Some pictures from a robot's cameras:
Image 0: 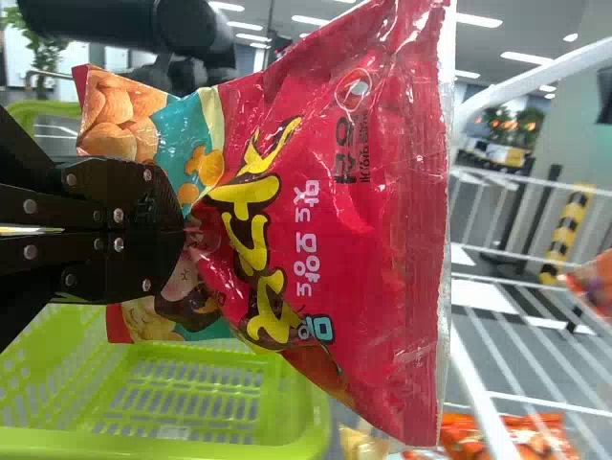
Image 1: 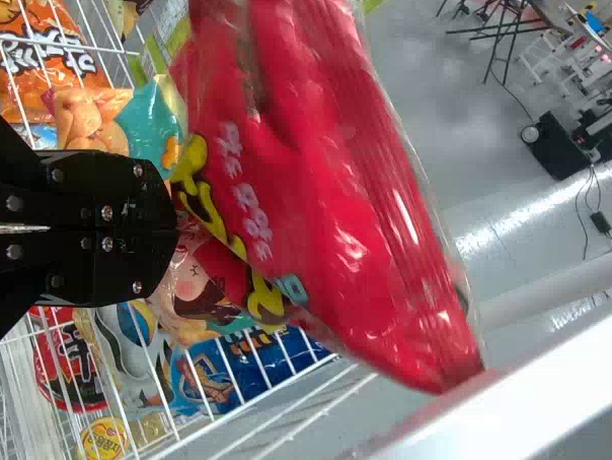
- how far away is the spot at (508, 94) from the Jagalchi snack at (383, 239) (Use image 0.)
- roughly 29.2 centimetres
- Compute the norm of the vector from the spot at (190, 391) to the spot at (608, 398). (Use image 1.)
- roughly 35.4 centimetres
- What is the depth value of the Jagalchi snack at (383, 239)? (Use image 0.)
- roughly 10.2 centimetres
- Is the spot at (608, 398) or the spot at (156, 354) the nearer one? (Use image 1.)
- the spot at (608, 398)
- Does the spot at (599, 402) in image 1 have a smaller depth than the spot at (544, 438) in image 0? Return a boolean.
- true
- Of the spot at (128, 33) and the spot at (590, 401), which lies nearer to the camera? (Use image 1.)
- the spot at (590, 401)
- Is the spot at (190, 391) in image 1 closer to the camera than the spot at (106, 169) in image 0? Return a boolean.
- false
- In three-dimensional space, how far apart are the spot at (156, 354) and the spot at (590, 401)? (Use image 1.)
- roughly 37.1 centimetres
